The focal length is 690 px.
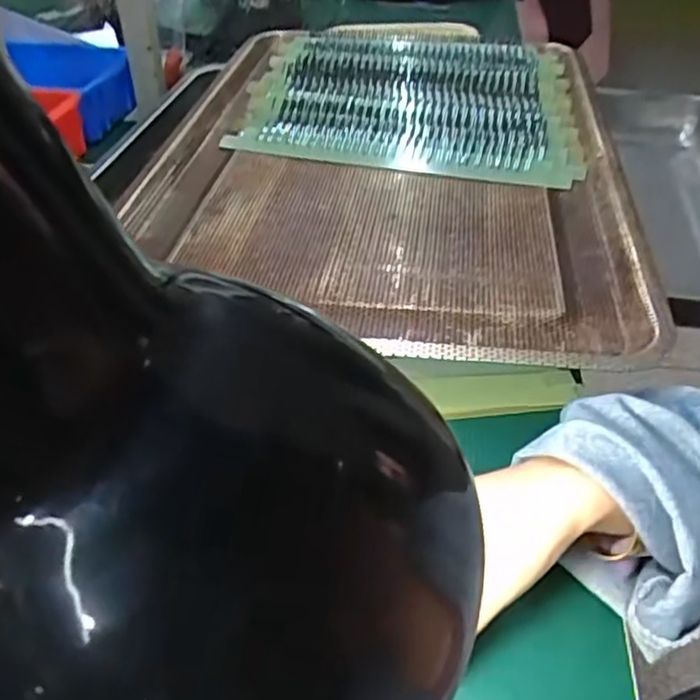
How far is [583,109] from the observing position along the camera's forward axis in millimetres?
678

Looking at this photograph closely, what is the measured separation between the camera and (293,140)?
0.638 meters

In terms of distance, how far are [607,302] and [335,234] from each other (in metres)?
0.202

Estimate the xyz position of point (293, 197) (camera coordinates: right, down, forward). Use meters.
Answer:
(-0.047, -0.126, 0.570)

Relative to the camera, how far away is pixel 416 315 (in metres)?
0.444

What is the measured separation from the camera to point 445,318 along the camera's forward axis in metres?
0.440

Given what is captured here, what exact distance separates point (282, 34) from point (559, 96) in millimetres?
338

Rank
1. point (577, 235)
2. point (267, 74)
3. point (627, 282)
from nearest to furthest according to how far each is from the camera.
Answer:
point (627, 282), point (577, 235), point (267, 74)

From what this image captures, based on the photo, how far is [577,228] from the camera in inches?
20.58

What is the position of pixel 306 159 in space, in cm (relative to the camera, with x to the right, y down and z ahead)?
(-3.9, -17.2, 62.3)

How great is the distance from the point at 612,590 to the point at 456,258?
9.61 inches

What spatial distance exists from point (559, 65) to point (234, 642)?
2.601 ft

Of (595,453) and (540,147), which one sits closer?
(595,453)

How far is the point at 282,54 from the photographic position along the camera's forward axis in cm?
79.1

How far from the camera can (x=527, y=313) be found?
441 mm

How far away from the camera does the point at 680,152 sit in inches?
29.24

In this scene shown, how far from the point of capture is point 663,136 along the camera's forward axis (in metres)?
0.735

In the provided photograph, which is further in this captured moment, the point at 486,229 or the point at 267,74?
the point at 267,74

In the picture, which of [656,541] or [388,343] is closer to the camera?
[656,541]

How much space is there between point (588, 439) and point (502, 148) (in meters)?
0.364

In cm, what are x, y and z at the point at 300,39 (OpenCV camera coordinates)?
(-5.8, -36.6, 81.4)

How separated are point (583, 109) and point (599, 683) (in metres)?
0.541

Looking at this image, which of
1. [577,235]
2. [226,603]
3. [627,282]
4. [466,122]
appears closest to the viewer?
[226,603]
